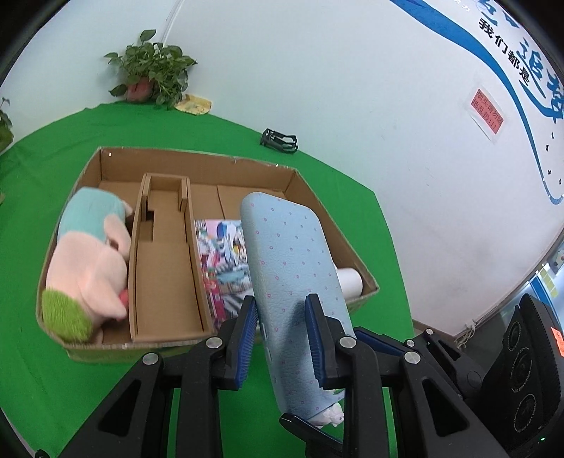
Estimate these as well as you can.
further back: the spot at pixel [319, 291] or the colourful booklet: the colourful booklet
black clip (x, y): [280, 139]
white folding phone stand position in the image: no white folding phone stand in view
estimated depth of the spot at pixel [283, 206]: 14.6cm
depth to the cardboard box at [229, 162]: 40.8cm
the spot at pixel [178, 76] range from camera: 67.2cm
